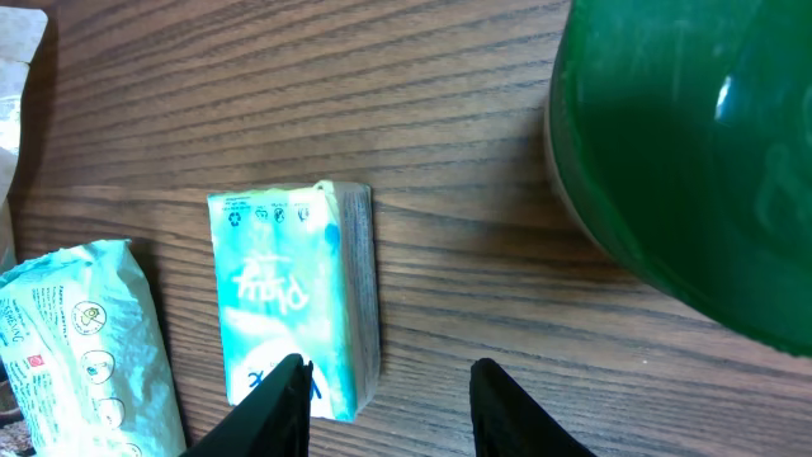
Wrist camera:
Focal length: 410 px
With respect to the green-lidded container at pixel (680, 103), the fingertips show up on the left side of the frame.
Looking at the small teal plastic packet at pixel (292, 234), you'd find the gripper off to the right in this shot.
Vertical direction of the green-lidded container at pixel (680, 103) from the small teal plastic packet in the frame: up
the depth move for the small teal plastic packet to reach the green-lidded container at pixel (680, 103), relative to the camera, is closer
